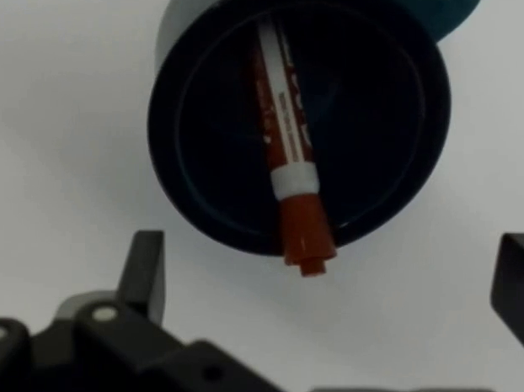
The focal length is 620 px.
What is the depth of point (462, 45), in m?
0.290
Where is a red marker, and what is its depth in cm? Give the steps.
Pixel: (286, 119)
Opposite edges: (267, 154), (309, 144)
Apparent size = √((309 − 267)² + (154 − 144)²) = 43 px
True size ≈ 1.6 cm
Distance = focal length × true size ÷ apparent size = 620 × 1.6 ÷ 43 = 23.1 cm
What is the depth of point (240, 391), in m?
0.088
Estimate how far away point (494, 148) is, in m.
0.319
